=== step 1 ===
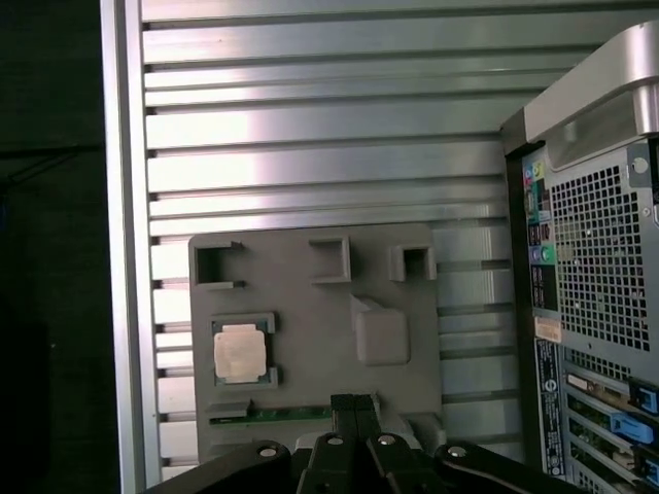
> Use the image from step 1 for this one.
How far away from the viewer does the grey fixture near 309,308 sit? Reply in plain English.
It's 14.3 inches away.
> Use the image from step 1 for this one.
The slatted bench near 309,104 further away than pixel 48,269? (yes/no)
no
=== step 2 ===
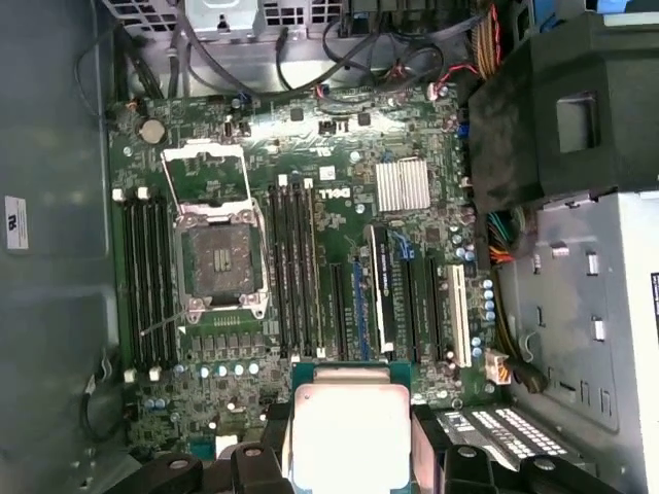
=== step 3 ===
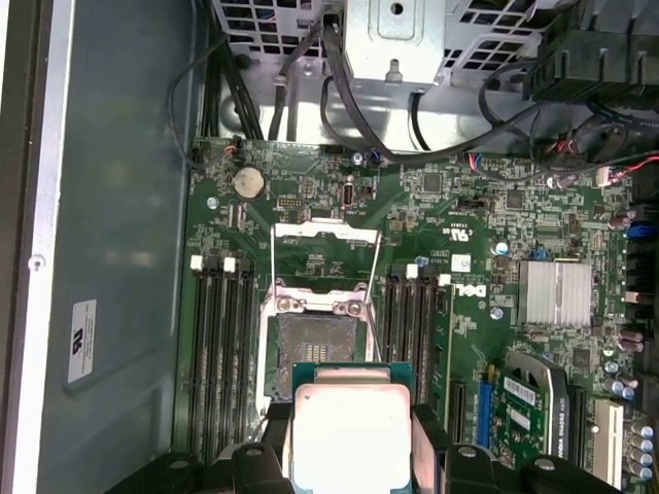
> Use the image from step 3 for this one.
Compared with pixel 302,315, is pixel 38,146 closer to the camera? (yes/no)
yes
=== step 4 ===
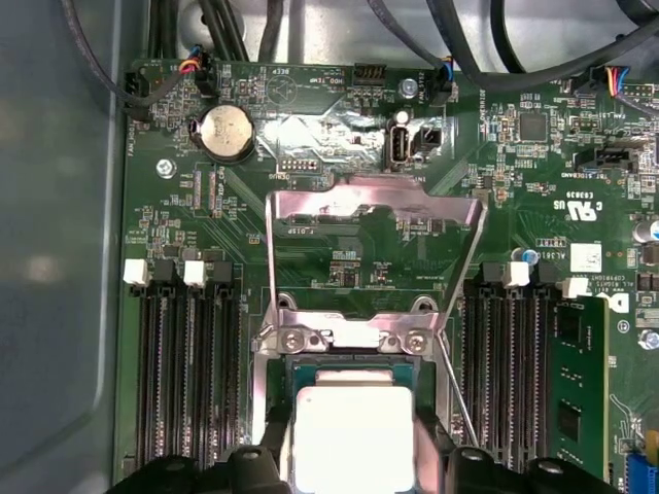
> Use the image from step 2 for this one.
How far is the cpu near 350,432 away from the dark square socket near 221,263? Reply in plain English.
Approximately 9.0 inches.
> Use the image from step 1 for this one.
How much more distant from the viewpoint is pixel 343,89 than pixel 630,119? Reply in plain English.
I'd say 5.8 inches.
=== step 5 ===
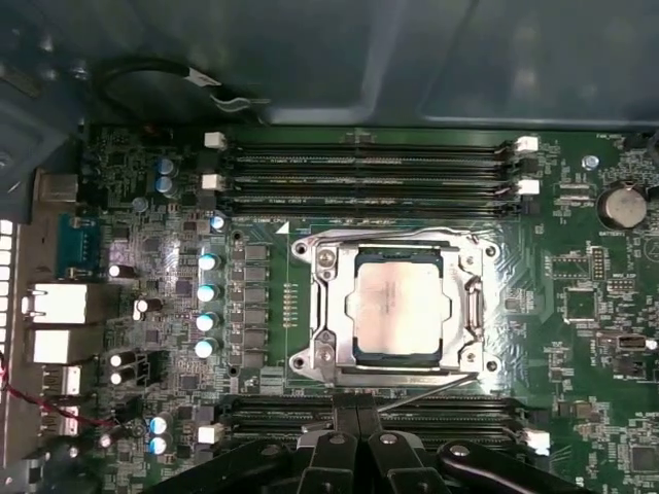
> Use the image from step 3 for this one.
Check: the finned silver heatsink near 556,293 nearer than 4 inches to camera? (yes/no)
no
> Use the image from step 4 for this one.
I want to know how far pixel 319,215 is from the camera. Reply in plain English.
I'd say 6.3 inches.
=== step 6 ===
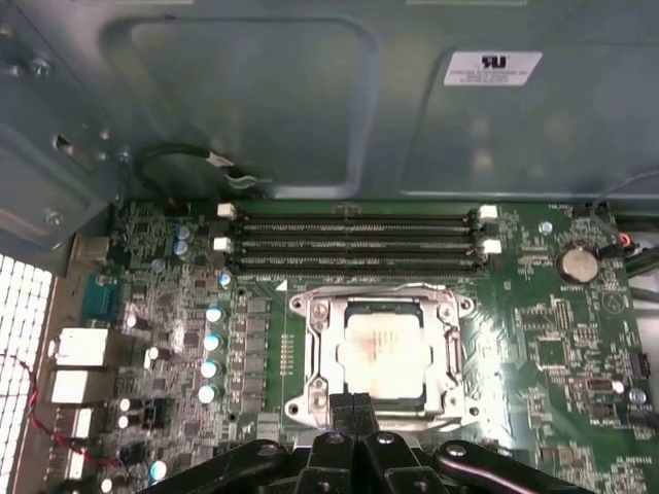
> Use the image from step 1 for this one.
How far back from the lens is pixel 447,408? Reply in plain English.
Roughly 14.5 inches.
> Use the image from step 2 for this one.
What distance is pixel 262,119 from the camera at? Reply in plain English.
Maybe 13.9 inches.
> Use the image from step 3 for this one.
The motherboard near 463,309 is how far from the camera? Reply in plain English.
10.9 inches from the camera.
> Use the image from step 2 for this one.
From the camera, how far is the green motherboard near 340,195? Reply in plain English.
It's about 13.9 inches away.
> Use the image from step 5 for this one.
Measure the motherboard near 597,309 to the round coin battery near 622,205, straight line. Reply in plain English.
About 2.1 inches.
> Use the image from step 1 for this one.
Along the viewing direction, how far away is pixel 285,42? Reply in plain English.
It's 14.9 inches away.
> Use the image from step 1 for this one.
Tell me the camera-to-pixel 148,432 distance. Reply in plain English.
Its depth is about 14.4 inches.
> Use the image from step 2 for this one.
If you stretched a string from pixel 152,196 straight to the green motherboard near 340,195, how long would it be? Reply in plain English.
My estimate is 6.1 inches.
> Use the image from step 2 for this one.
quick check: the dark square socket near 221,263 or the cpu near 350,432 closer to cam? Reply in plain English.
It's the cpu.
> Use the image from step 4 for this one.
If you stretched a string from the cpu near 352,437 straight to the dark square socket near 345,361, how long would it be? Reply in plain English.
Somewhere around 1.0 inches.
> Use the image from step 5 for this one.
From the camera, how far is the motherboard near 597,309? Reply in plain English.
Close to 7.9 inches.
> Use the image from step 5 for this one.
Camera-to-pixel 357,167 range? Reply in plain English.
It's about 8.0 inches away.
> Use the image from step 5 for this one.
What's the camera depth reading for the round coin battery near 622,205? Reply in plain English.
Around 7.8 inches.
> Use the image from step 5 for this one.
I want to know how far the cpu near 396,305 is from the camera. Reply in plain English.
Close to 7.6 inches.
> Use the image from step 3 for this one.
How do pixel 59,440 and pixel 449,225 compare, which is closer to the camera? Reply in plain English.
It's pixel 59,440.
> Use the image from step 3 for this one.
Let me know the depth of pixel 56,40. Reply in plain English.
Approximately 4.9 inches.
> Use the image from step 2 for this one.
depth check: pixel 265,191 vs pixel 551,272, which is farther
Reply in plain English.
My answer is pixel 265,191.
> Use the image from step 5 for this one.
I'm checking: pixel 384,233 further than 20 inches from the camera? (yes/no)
no
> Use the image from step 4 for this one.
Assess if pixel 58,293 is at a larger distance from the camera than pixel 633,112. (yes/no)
no
